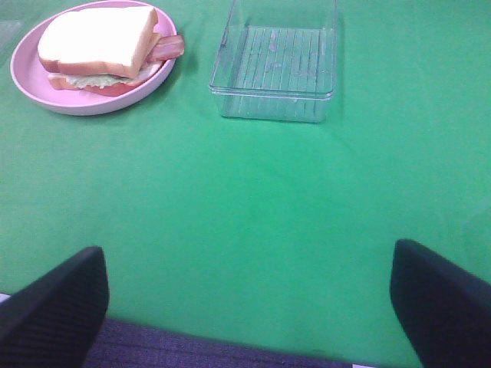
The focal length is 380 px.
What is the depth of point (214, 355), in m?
0.294
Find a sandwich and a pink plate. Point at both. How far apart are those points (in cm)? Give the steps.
Sandwich: at (104, 51), depth ≈ 43.3 cm
Pink plate: at (29, 76), depth ≈ 47.2 cm
Offset across the image ≈ 10.7 cm
Depth offset = 47.2 − 43.3 = 3.9 cm
Total distance = √(offset across the image² + depth offset²) = √(10.7² + 3.9²) = 11.4 cm
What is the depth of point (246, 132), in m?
0.416
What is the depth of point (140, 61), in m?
0.435
